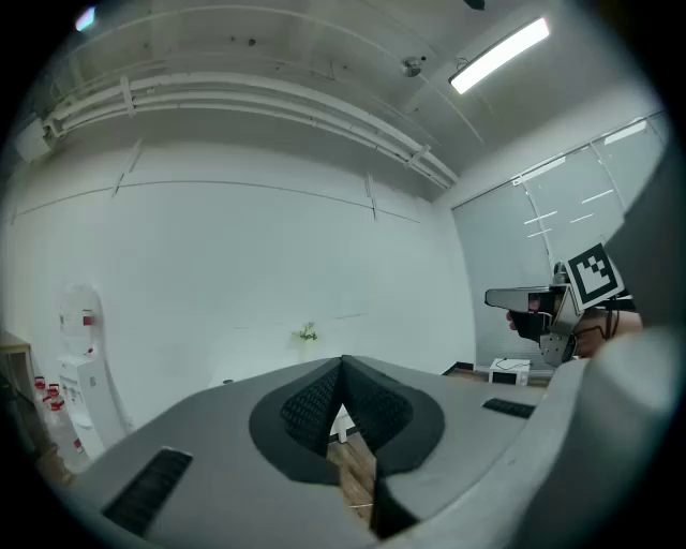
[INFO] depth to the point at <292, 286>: 46.1 in
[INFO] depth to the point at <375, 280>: 61.0 in
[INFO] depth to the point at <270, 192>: 49.0 in
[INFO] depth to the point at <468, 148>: 70.8 in
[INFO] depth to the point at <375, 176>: 78.0 in
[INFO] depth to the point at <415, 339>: 64.6 in
